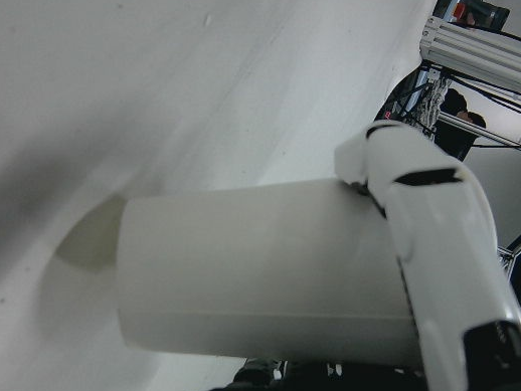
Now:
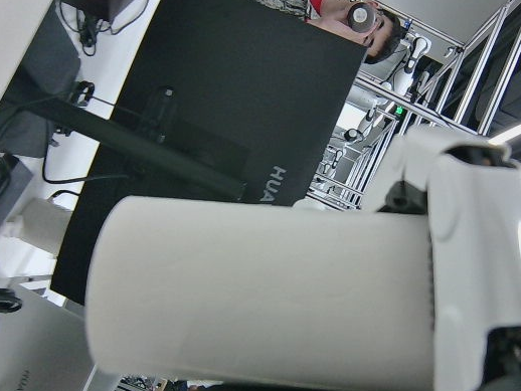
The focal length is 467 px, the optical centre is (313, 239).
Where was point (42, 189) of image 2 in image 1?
out of view
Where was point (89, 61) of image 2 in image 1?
hidden
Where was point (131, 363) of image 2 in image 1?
moved
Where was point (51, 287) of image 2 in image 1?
out of view
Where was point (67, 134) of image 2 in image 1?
out of view
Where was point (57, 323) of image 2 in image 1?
out of view
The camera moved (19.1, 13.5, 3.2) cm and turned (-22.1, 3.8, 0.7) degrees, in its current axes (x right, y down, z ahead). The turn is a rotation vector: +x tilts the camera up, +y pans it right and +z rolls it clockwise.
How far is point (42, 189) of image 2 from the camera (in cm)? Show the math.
Same point in image 1: out of view, so can't triangulate
Depth ≈ 77.9 cm
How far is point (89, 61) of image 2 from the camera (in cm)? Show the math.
Same point in image 1: hidden, so can't triangulate
Depth ≈ 75.0 cm
